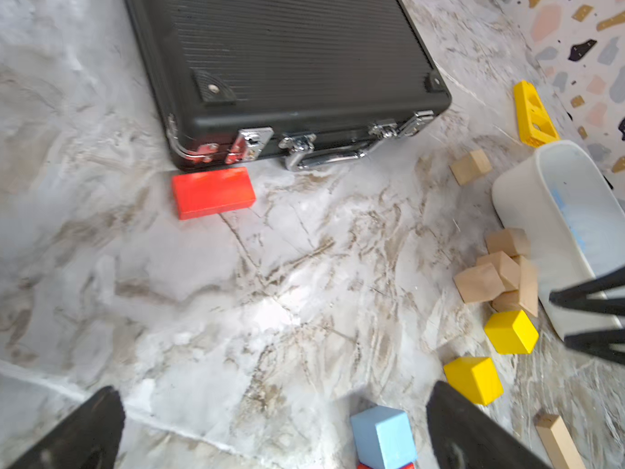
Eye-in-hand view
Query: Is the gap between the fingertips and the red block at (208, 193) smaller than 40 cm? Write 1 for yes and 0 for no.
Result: 1
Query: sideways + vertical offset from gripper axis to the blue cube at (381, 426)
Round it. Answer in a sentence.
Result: To line the gripper up with the blue cube at (381, 426) in its own frame, it should move 3 in right and 5 in down.
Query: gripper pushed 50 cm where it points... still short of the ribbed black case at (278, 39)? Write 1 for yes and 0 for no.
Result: 0
